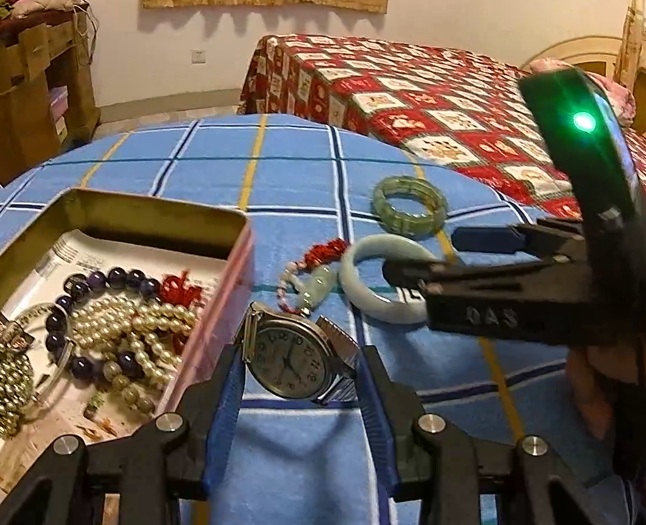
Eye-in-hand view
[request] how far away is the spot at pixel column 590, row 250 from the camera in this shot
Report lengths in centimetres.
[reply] 10.2 centimetres
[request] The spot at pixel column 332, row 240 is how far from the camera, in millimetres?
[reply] 257 millimetres
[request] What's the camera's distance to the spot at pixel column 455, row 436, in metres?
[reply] 0.072 metres
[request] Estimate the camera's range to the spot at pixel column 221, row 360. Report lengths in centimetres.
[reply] 10.4 centimetres
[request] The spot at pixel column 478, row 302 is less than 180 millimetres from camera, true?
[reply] Yes
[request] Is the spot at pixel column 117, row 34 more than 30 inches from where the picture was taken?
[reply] Yes
